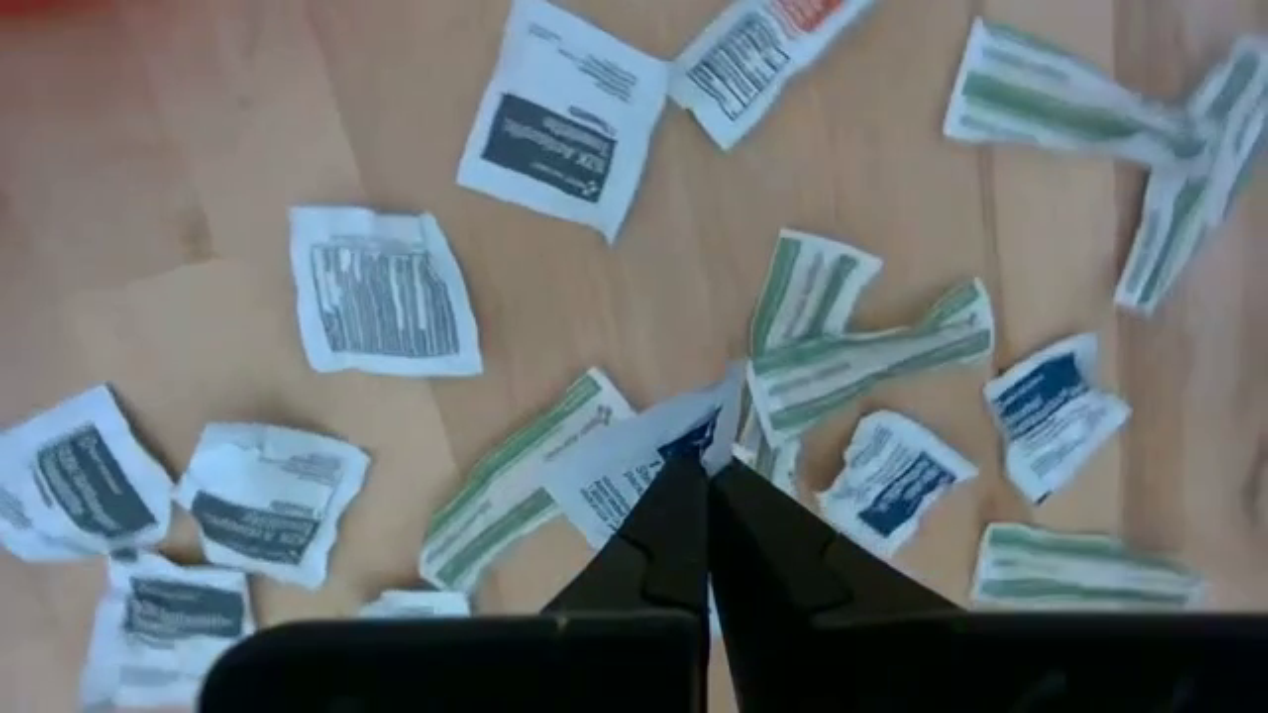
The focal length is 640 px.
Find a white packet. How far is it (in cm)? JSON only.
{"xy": [575, 96], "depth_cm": 18.2}
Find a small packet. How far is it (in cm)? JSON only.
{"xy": [270, 484], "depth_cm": 19.8}
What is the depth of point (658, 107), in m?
0.187
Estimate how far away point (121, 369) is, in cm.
19.0
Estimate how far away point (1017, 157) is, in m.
0.201
